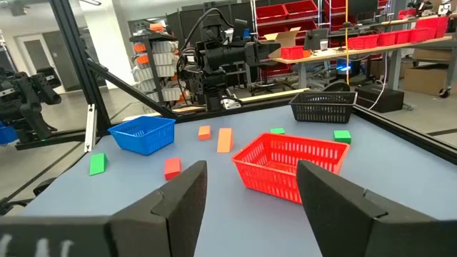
How far in front of the end effector tip, along its axis, is the red tray at (265, 160)? (in inches) Reply in plain English.

About 11.4 in.

The red block at (172, 163) left of the gripper? Return a boolean.

True

Would the gripper still be short of the red block at (172, 163) after advancing 22 in in the direction it points? Return a boolean.

False

